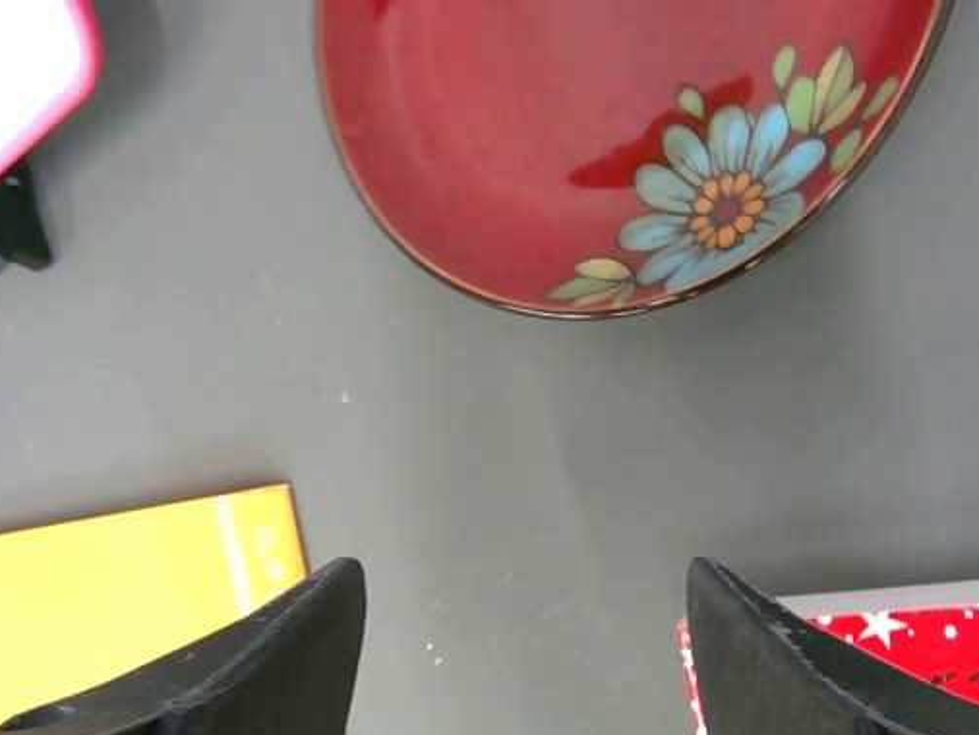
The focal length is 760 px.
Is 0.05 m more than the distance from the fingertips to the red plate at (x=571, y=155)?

no

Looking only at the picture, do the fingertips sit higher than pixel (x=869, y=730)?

yes

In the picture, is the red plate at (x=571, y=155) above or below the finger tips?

above

